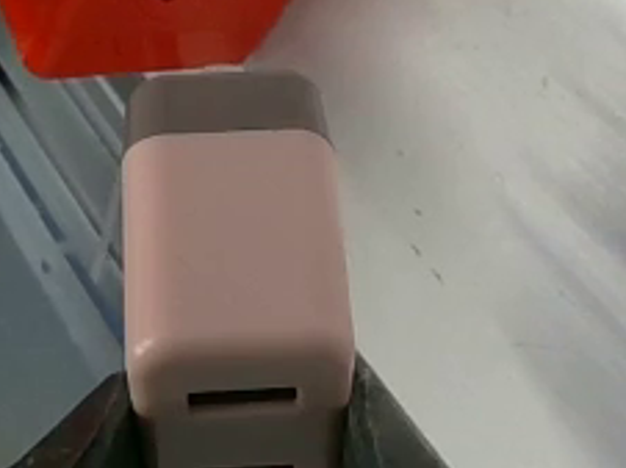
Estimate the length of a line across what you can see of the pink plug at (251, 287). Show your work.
Actual size ~ 2.6 cm
Endpoints: (124, 295), (348, 282)
Size in pixels = sqrt((348 - 124)**2 + (295 - 282)**2) = 224 px
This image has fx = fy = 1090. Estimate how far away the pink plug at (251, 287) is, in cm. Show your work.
Depth = focal length * actual size / size in pixels = 1090 * 2.6 / 224 = 12.7 cm
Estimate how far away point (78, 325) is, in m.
0.366
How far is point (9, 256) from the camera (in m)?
0.414
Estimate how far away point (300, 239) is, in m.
0.127
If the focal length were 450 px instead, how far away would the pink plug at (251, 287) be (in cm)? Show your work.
Depth = focal length * actual size / size in pixels = 450 * 2.6 / 224 = 5.2 cm
